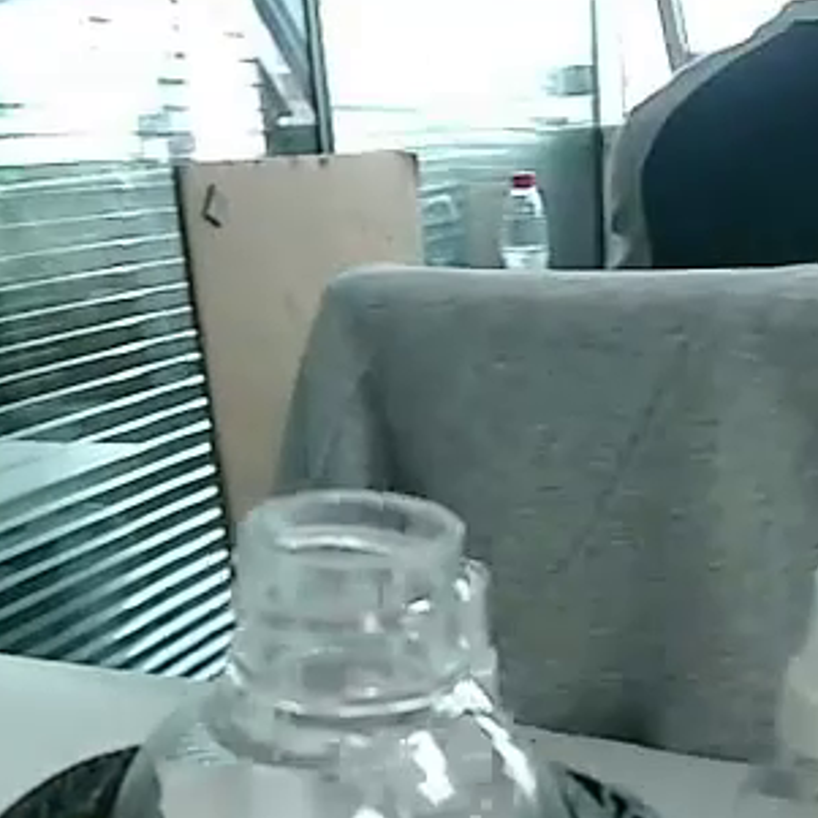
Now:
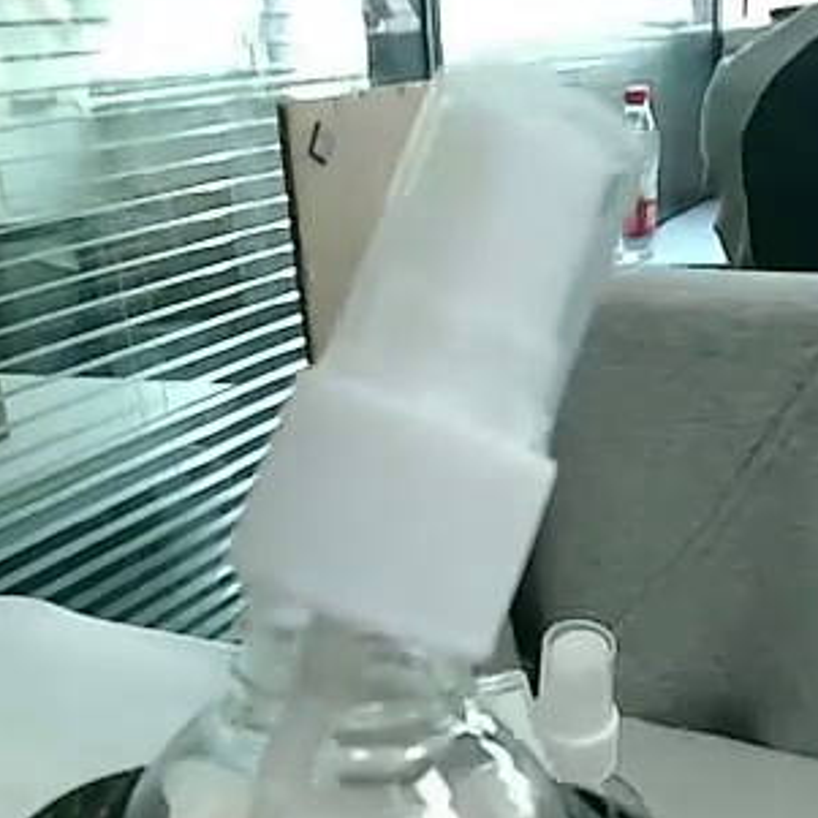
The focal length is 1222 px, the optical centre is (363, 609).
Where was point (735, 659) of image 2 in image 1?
[627, 662]
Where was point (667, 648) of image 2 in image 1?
[560, 656]
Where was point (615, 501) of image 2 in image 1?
[502, 503]
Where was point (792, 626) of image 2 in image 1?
[680, 622]
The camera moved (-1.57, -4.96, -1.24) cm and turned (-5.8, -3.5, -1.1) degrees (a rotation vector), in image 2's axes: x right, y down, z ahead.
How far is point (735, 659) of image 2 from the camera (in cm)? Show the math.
Same point in image 1: (627, 662)
Lens distortion: small
Without the rotation = (627, 662) rotated by (5.8, 3.5, 1.1) degrees = (707, 544)
Disparity in y = 544 - 659 = -115 px
Pixels from centre = 544 - 609 = -65 px
Depth = (focal length * move down - pixels from centre * move ahead) / disparity = (1222 * (-4.96) - (-65) * (-1.24)) / (-115) = (-6061.12 - 80.6) / (-115) = -6141.72 / (-115) = 53.4 cm
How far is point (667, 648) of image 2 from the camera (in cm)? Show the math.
Same point in image 1: (560, 656)
Lens distortion: small
Without the rotation = (560, 656) rotated by (5.8, 3.5, 1.1) degrees = (638, 537)
Disparity in y = 537 - 648 = -111 px
Pixels from centre = 537 - 609 = -72 px
Depth = (focal length * move down - pixels from centre * move ahead) / disparity = (1222 * (-4.96) - (-72) * (-1.24)) / (-111) = (-6061.12 - 89.28) / (-111) = -6150.4 / (-111) = 55.4 cm
